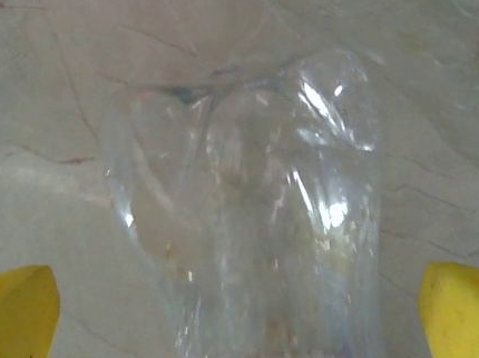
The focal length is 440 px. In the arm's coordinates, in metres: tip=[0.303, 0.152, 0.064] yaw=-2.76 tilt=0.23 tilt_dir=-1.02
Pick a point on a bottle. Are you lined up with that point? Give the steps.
Bottle: at (243, 176)
Going straight down, the gripper lands at: (241, 193)
Gap right in the picture ~ 0.001 m
Gap up in the picture ~ 0.006 m
Picture right, in the arm's axes = (cos(yaw), sin(yaw)) = (cos(-2.76), sin(-2.76)) = (-0.928, -0.372)
Picture up, in the arm's axes = (-sin(yaw), cos(yaw)) = (0.372, -0.928)
Move = gap right * picture right + gap up * picture up = 0.001 * (-0.928, -0.372) + 0.006 * (0.372, -0.928) = (0.001, -0.006) m
New position = tip + move = (0.303, 0.152) + (0.001, -0.006) = (0.304, 0.146) m
Distance to move = sqrt(0.001**2 + (-0.006)**2) = 0.006 m
Lined up (within 0.02 m)? 0.006 < 0.02, so yes
